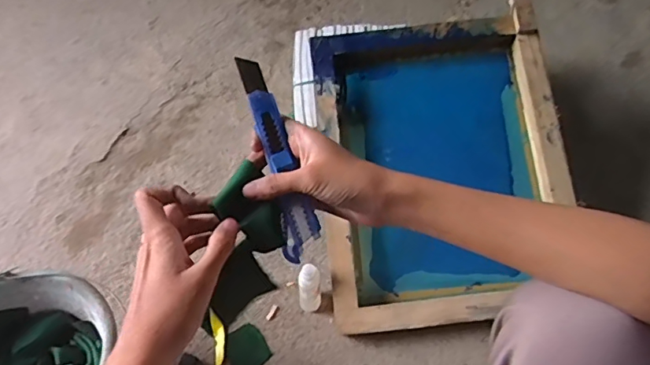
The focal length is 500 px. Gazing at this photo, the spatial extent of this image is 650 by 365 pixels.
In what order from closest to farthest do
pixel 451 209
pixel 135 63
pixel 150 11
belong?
pixel 451 209, pixel 135 63, pixel 150 11

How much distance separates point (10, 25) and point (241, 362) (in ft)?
3.617

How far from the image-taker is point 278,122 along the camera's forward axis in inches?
15.47

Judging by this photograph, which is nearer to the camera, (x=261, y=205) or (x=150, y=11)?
(x=261, y=205)

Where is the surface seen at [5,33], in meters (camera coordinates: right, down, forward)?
(-0.799, -0.374, 1.263)

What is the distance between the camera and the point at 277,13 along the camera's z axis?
4.128 ft

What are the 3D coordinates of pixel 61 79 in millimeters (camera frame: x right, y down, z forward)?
(-596, -235, 1143)

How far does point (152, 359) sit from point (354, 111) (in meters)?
0.596

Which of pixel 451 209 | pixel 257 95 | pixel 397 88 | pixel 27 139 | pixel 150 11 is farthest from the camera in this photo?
pixel 150 11

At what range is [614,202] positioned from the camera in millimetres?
1084

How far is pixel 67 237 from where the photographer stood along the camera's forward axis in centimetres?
85.3

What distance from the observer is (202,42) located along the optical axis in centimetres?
121.6

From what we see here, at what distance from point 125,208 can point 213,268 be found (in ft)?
2.073

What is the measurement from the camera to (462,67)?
0.836 meters

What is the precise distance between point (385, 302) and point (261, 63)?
0.667 meters

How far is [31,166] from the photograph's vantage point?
976 mm

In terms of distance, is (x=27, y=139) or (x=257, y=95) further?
(x=27, y=139)

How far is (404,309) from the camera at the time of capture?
2.344 feet

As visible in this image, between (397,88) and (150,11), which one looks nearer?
(397,88)

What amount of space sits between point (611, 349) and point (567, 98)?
90.5 cm

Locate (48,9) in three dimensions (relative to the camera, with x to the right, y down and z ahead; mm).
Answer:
(-730, -459, 1327)

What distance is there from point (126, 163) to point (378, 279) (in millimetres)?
545

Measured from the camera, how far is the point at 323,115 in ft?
2.593
